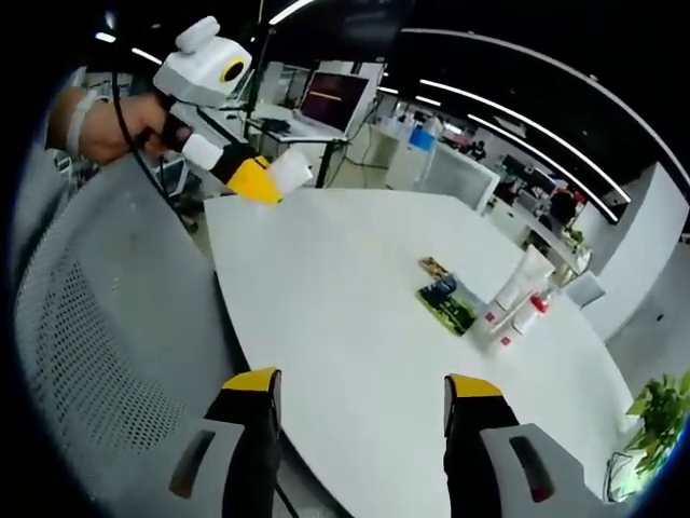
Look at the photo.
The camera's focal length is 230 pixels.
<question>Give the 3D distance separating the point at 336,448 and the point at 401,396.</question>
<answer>Between the point at 336,448 and the point at 401,396, the distance is 10.4cm.</answer>
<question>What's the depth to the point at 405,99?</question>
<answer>Looking through the camera, the point at 405,99 is about 422.0cm away.</answer>
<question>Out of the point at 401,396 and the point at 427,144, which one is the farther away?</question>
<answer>Of the point at 401,396 and the point at 427,144, the more remote from the camera is the point at 427,144.</answer>
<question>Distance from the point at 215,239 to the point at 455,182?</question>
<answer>Straight-line distance, the point at 455,182 to the point at 215,239: 122.6cm.</answer>
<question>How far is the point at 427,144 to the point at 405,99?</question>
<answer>The distance from the point at 427,144 to the point at 405,99 is 284.0cm.</answer>
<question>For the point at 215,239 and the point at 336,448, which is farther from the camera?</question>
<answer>Of the point at 215,239 and the point at 336,448, the one sitting further away is the point at 215,239.</answer>
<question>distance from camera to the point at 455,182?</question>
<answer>As far as I can tell, the point at 455,182 is 115.6cm from the camera.</answer>
